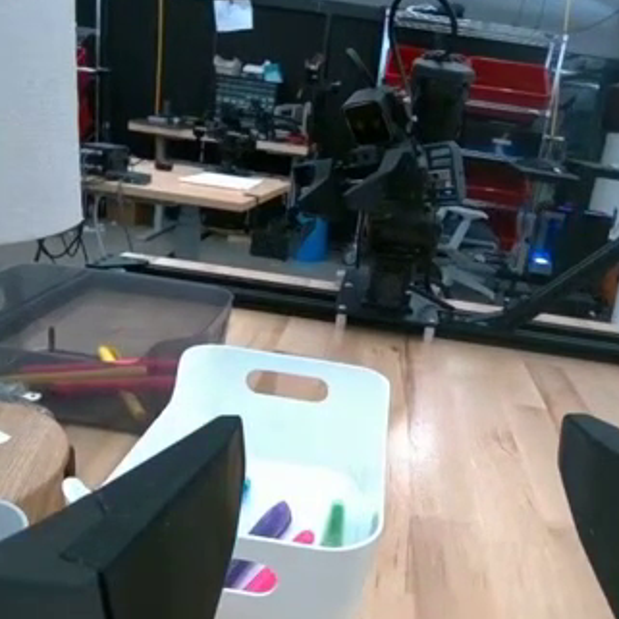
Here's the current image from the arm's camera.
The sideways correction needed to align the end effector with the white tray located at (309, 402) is 42 millimetres left.
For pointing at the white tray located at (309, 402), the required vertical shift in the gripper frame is down.
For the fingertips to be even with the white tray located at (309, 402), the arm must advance 311 millimetres.
